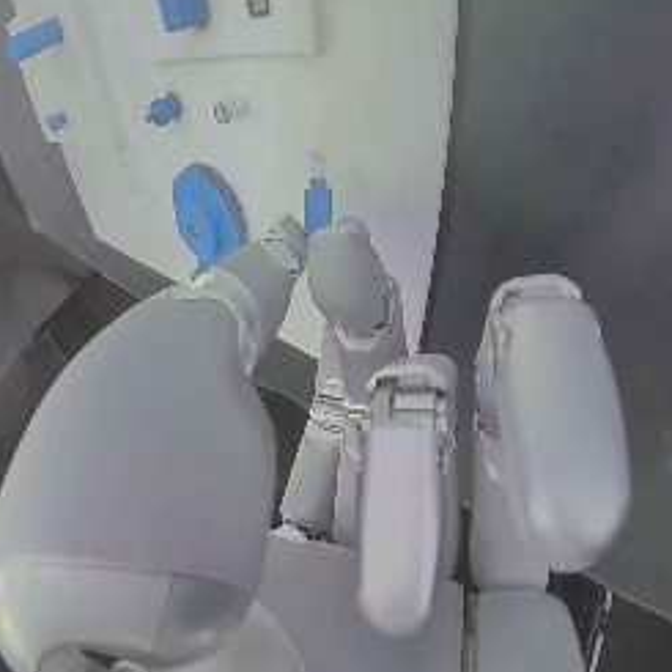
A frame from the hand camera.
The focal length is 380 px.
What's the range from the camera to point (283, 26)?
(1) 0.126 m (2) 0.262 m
1
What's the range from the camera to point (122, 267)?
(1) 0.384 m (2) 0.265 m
1
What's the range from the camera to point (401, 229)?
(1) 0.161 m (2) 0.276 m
1
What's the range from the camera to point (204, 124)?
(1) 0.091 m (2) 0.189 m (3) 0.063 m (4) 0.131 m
2
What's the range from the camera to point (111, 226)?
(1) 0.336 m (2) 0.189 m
1
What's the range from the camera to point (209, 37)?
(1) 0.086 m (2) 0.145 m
2
